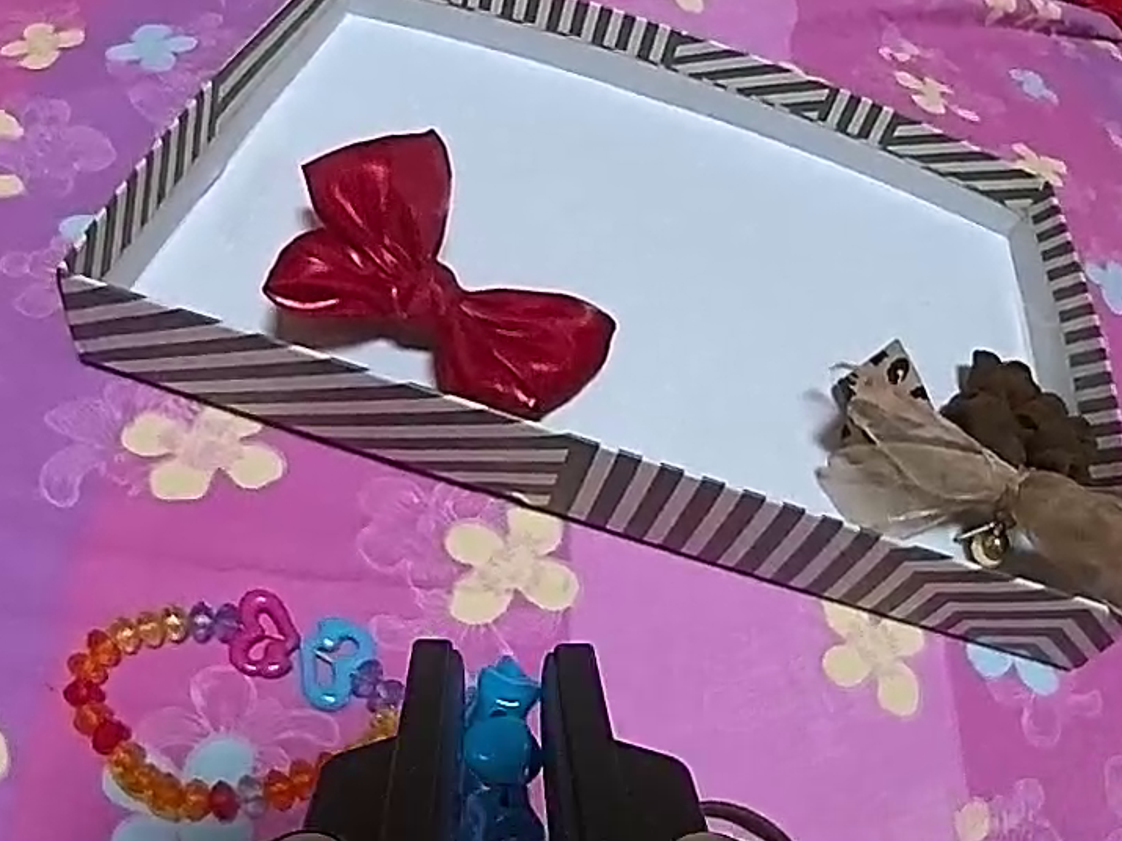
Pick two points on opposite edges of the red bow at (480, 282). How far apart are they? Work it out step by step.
Real size: about 10.4 cm
Edge pixels: (307, 194), (608, 348)
Size in pixels = sqrt((608 - 307)^2 + (348 - 194)^2) = 338 px
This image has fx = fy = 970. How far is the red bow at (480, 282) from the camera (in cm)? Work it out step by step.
Depth = focal length * real size / size in pixels = 970 * 10.4 / 338 = 29.8 cm
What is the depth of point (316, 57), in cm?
37.5
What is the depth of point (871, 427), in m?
0.276
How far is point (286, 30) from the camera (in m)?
0.341
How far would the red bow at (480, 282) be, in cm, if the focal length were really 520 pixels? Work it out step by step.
Depth = focal length * real size / size in pixels = 520 * 10.4 / 338 = 16.0 cm
